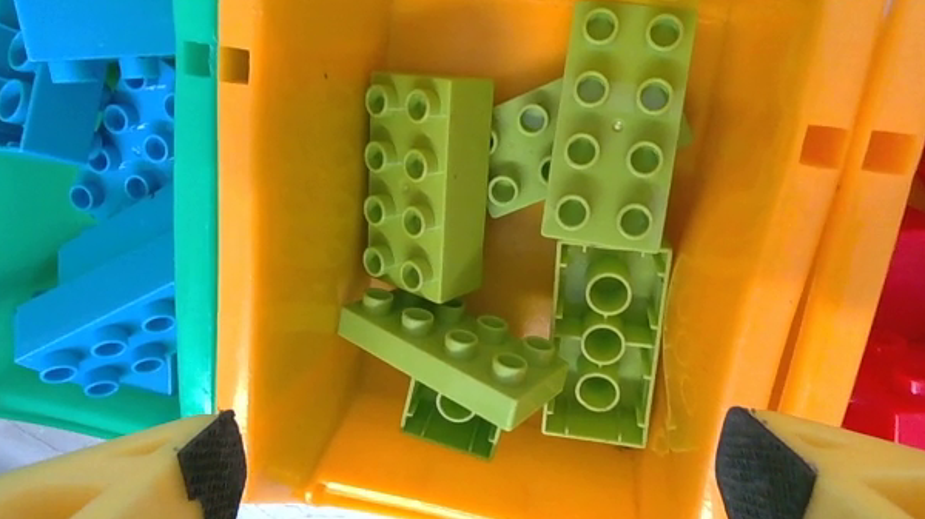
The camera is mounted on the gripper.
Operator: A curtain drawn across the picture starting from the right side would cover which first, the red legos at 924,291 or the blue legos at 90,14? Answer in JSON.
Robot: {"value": "the red legos"}
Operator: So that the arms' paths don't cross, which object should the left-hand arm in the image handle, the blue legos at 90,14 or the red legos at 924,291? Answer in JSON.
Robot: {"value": "the blue legos"}
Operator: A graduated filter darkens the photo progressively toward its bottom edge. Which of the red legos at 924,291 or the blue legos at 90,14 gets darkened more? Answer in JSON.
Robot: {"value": "the red legos"}
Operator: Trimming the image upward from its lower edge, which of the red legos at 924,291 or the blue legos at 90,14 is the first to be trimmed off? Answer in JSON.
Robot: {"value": "the red legos"}
